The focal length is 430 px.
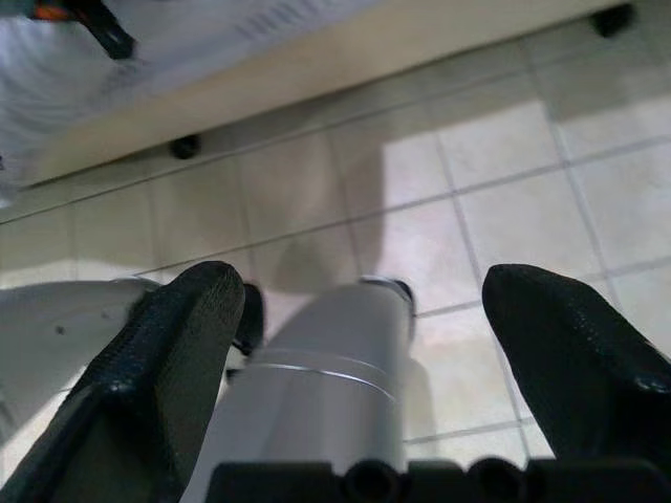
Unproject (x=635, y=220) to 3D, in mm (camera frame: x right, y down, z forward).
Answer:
(443, -39, 626)

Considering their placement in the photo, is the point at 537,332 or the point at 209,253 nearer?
the point at 537,332

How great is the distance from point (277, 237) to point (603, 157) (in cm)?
52.6

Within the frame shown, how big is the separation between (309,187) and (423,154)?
0.636 ft

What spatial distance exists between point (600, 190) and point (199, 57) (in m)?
0.598

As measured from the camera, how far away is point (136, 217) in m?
0.778

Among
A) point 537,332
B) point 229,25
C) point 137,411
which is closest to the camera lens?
point 137,411

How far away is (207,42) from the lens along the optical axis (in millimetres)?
502

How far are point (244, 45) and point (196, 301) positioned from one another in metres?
0.521

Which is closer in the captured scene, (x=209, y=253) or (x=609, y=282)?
(x=609, y=282)

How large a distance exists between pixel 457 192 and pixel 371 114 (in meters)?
0.195

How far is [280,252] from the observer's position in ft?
2.333

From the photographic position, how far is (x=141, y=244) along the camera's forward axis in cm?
76.7

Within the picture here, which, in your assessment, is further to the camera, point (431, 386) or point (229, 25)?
point (431, 386)

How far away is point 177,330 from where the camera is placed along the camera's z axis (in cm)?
6.8

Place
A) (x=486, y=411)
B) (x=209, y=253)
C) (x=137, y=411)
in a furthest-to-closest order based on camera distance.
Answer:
(x=209, y=253) > (x=486, y=411) > (x=137, y=411)

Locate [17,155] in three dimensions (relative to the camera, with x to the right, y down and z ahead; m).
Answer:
(-0.360, -0.103, 0.480)

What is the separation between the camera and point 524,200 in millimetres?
657

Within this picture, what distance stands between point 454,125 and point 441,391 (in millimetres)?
419

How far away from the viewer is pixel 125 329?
69 mm

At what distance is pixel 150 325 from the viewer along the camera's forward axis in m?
0.068

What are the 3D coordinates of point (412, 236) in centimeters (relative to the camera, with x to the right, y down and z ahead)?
(12.2, -1.7, 67.5)

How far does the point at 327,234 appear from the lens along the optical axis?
700 mm
